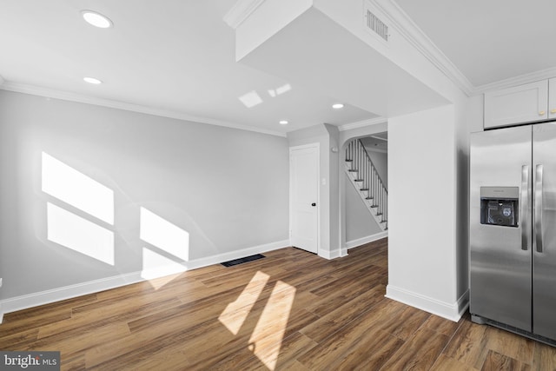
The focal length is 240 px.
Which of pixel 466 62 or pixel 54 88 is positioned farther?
pixel 54 88

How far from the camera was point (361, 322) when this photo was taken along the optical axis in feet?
8.24

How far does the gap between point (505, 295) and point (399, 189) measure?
53.9 inches

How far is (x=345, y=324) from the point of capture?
97.7 inches

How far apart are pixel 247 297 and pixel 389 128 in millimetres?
2771

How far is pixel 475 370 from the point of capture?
1.86m

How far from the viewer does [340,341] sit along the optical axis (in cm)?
222

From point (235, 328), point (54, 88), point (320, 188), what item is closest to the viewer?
point (235, 328)

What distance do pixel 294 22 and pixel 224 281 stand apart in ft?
11.1

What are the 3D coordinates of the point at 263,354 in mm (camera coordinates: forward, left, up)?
(2061, 121, -1426)

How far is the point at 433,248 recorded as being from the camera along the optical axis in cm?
270

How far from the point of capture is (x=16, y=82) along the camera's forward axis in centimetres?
269

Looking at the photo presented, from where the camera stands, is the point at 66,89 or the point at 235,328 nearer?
the point at 235,328

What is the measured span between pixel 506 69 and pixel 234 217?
4.12 meters

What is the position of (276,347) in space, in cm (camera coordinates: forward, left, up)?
(214, 1, -142)

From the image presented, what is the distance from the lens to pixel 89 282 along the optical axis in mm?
3195

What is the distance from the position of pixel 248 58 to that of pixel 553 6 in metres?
1.93

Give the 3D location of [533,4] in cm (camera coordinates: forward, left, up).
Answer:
(151, -157, 111)

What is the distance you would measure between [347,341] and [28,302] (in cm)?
356

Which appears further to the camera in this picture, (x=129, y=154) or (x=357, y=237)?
(x=357, y=237)

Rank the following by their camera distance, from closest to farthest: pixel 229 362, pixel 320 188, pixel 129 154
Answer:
1. pixel 229 362
2. pixel 129 154
3. pixel 320 188

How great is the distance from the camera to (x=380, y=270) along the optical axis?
400 centimetres

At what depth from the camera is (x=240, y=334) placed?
234 centimetres
